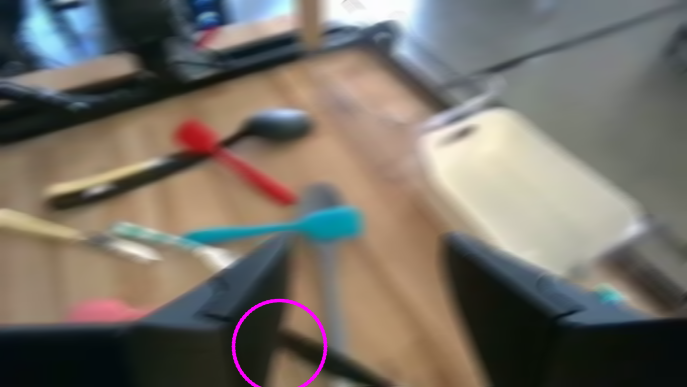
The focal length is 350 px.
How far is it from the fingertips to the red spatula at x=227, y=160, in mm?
395
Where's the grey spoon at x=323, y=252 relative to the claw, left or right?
left
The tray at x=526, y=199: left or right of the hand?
right
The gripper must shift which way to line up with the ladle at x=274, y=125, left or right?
left
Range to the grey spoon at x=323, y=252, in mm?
377
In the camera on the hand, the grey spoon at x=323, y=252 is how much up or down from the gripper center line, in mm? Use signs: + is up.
-140
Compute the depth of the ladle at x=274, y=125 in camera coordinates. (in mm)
488
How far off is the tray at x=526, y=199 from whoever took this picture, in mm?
435
